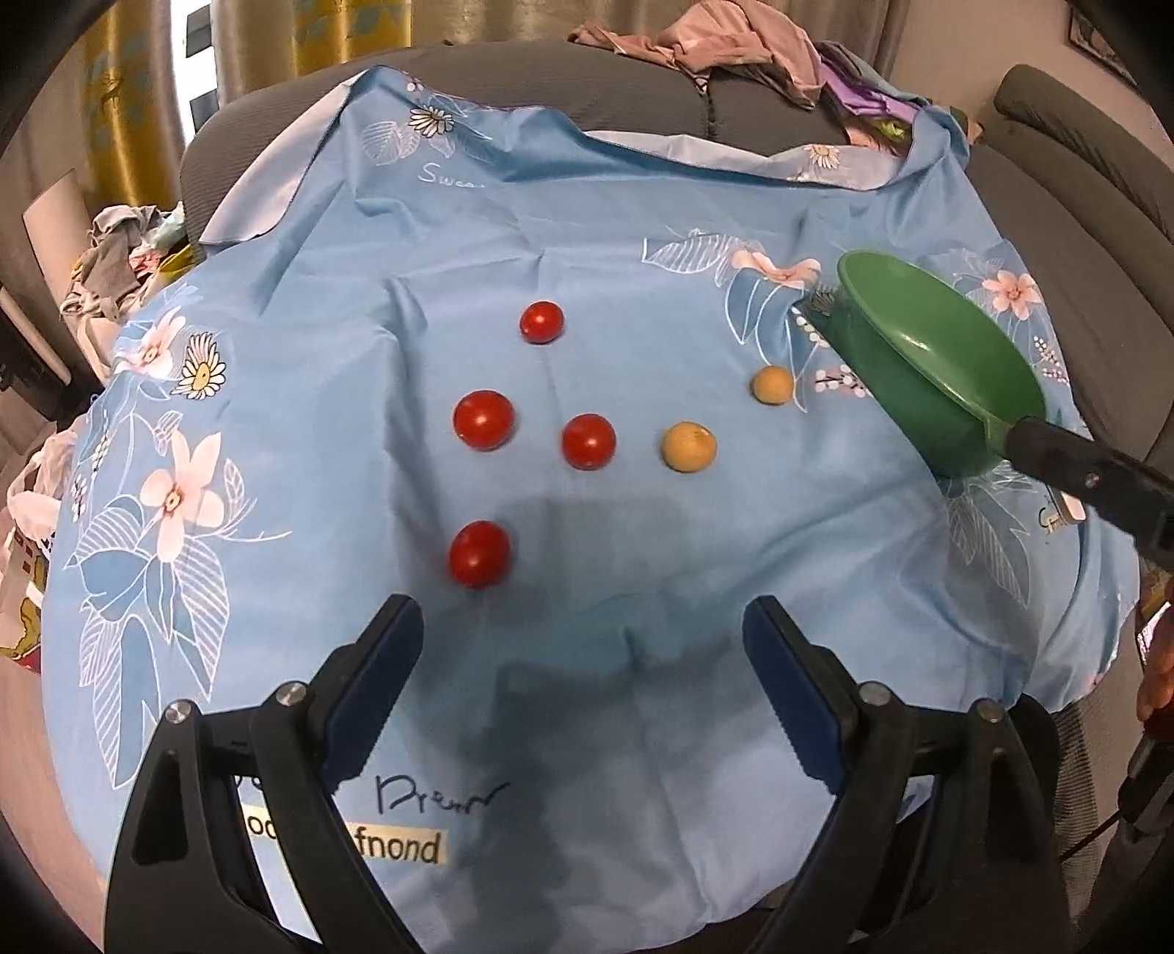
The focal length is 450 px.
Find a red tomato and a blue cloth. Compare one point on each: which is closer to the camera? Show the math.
Red tomato: pixel (478, 555), depth ~ 17.9 cm
Blue cloth: pixel (585, 776), depth ~ 13.2 cm
Depths: 13.2 < 17.9
Closer: blue cloth
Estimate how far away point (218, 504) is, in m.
0.19
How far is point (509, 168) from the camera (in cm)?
45.5
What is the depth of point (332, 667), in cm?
7.4
